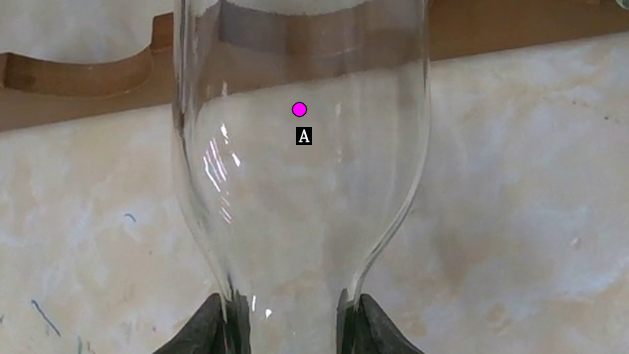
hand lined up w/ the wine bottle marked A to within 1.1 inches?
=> No
